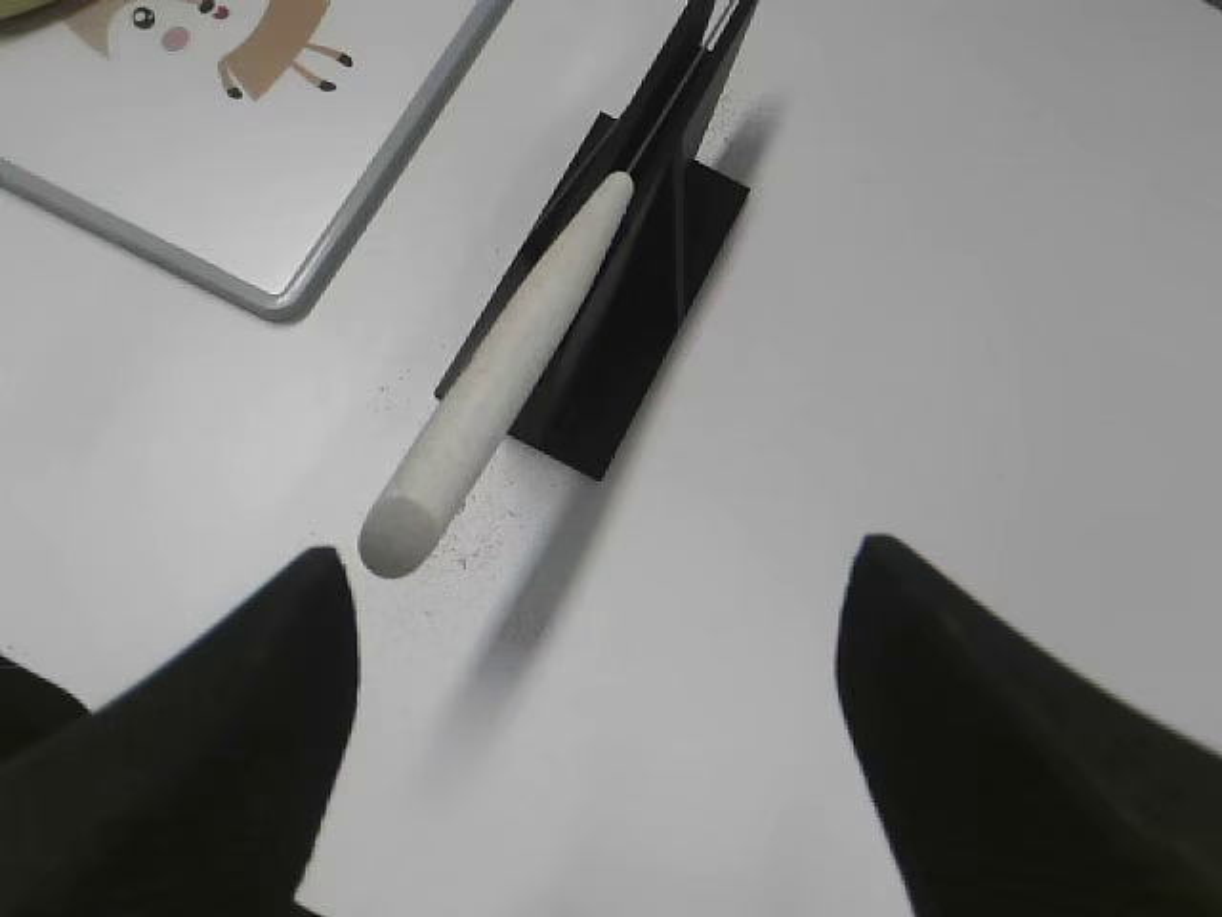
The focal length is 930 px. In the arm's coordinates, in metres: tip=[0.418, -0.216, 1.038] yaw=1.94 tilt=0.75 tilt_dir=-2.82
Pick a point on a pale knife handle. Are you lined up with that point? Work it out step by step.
Pale knife handle: pixel (426, 491)
Spot straight below the gripper: (570, 697)
Offset right in the image ≈ -0.037 m
Offset up in the image ≈ 0.042 m
Image right, in the arm's axes = (cos(yaw), sin(yaw)) = (cos(1.94), sin(1.94)) = (-0.361, 0.933)
Image up, in the arm's axes = (-sin(yaw), cos(yaw)) = (-0.933, -0.361)
Move = offset right * image right + offset up * image up = -0.037 * (-0.361, 0.933) + 0.042 * (-0.933, -0.361) = (-0.026, -0.050) m
New position = tip + move = (0.418, -0.216) + (-0.026, -0.050) = (0.392, -0.266) m
Length of the move = sqrt((-0.026)^2 + (-0.050)^2) = 0.056 m
Lined up (within 0.02 m)? 0.056 >= 0.02, so no
